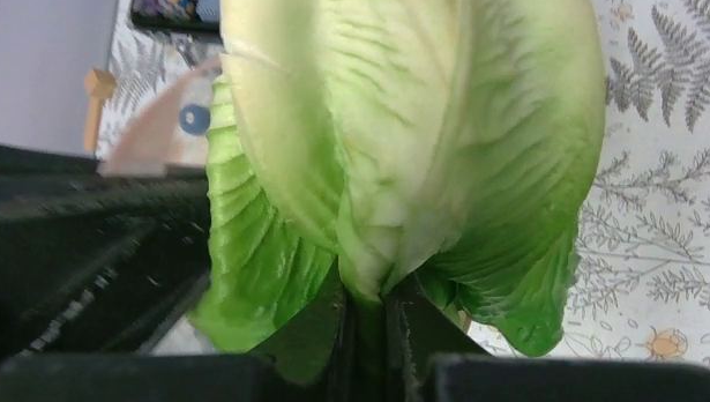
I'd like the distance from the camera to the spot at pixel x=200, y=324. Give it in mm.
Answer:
About 139 mm.
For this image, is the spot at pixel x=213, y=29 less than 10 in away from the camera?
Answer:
nope
